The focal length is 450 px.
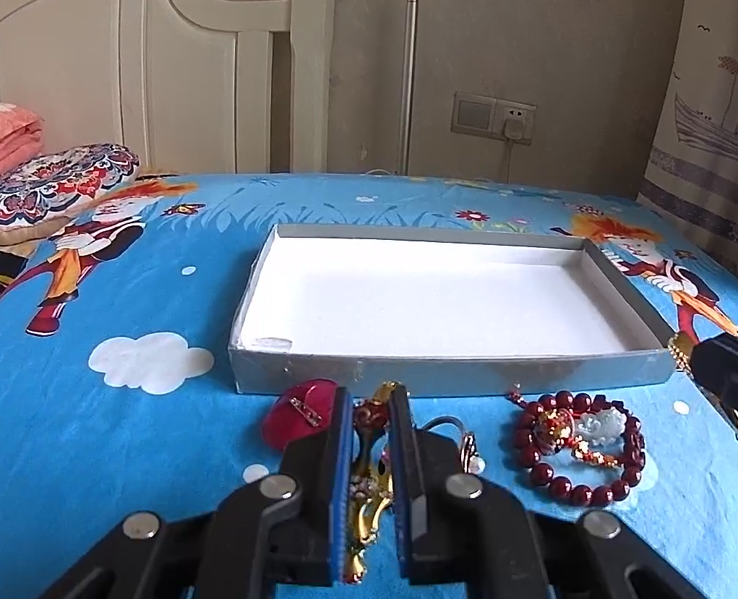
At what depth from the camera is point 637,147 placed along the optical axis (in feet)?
2.75

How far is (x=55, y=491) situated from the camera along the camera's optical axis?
0.562ft

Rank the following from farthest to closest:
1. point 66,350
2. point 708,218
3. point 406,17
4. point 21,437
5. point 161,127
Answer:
point 161,127 > point 406,17 > point 708,218 > point 66,350 > point 21,437

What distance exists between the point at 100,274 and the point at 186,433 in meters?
0.22

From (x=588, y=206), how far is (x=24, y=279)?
2.360ft

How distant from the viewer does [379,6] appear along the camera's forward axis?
2.564 feet

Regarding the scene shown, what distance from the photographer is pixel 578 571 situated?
55 mm

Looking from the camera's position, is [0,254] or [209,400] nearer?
[209,400]

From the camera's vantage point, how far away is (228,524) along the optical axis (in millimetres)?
61

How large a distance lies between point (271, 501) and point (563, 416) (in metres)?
0.20

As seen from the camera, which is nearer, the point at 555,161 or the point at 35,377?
the point at 35,377

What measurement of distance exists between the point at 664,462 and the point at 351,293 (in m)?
0.25

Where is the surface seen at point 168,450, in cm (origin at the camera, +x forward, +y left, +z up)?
(20.8, 10.5, -7.9)

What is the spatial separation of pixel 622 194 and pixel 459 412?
2.959 feet

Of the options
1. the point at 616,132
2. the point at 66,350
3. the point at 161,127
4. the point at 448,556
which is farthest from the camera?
the point at 161,127

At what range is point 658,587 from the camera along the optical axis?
0.04 m

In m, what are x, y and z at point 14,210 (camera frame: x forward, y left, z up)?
(0.562, 0.596, 0.146)

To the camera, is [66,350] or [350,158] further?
[350,158]

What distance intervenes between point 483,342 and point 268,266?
171mm

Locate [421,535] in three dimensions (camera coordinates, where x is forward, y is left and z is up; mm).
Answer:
(65, -8, -38)

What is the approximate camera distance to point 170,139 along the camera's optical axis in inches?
36.88

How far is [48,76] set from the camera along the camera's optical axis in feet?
2.86

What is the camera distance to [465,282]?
36.5 cm
